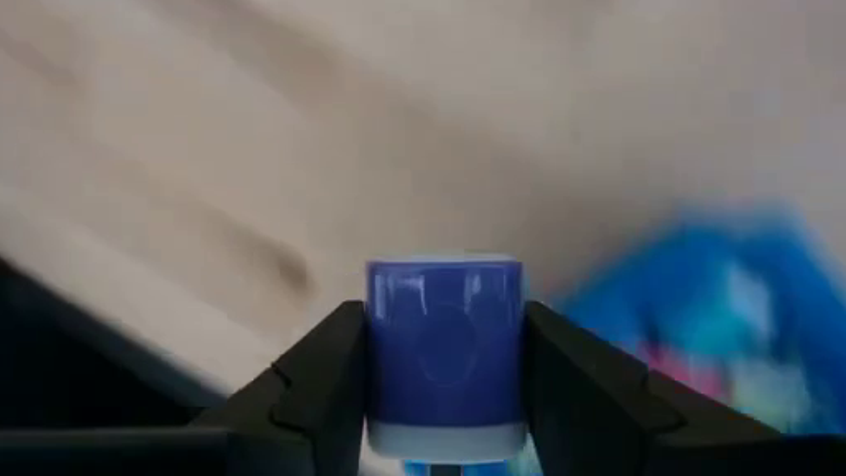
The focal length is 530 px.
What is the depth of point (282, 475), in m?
0.049
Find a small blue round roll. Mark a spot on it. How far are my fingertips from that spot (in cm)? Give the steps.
Where the fingertips would meet: pixel (439, 322), depth ≈ 10.9 cm
Small blue round roll: pixel (445, 302), depth ≈ 8.6 cm
Forward = object depth - fingertip depth = 8.6 - 10.9 = -2.3 cm
Right of the fingertips ≈ -0.1 cm
Down from the fingertips ≈ -0.7 cm
Total distance = √(forward² + right² + down²) = √((-2.3)² + (-0.1)² + (-0.7)²) = 2.4 cm
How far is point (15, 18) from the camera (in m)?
0.245
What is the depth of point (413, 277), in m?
0.087
